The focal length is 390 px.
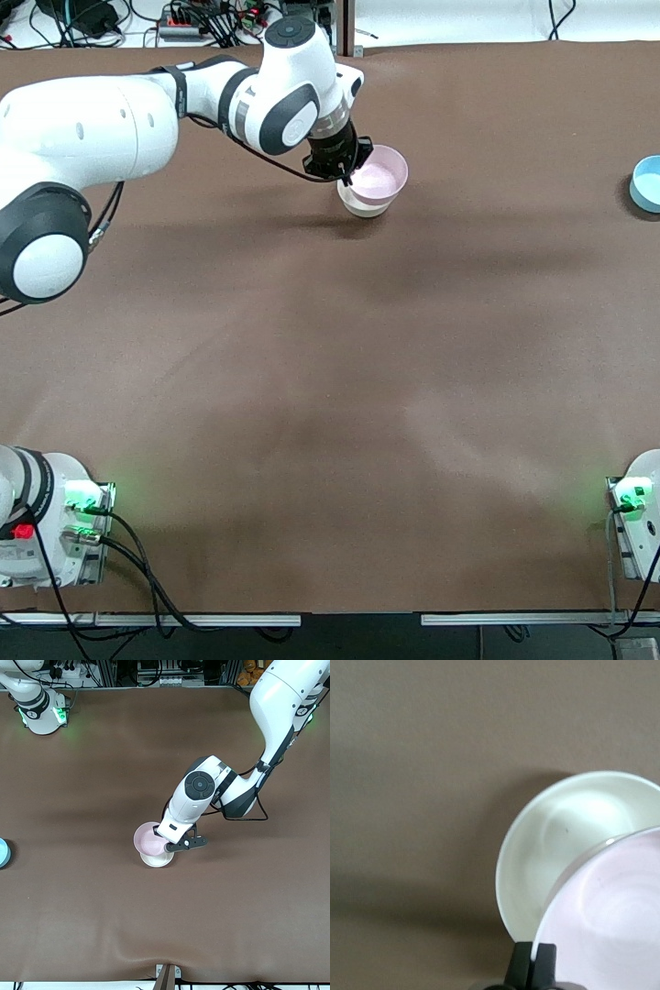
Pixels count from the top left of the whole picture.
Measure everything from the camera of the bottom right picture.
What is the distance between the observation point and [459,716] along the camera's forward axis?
0.741 ft

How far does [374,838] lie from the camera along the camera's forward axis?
0.763 ft

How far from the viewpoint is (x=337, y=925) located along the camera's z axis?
238mm

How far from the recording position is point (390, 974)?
242 mm

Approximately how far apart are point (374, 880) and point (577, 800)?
0.414 feet

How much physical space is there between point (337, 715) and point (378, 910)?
0.110m

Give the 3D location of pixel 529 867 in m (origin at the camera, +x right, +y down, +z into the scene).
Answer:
(0.021, 0.025, 0.230)

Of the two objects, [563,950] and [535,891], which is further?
[535,891]

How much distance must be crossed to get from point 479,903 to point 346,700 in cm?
13.4

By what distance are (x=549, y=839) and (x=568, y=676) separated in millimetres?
96

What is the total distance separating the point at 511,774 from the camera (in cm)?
23.1

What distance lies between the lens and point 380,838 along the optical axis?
233 mm

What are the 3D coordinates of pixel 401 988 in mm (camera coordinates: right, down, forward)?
(-56, 99, 244)

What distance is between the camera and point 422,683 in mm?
223

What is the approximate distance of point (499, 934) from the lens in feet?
0.790

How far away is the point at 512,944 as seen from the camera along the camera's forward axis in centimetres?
24.1

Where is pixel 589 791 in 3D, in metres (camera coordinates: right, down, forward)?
(0.056, -0.020, 0.224)

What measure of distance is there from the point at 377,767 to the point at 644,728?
159mm

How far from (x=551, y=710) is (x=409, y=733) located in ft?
0.267

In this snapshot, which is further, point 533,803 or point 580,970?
point 533,803

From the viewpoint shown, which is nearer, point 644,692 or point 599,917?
point 599,917
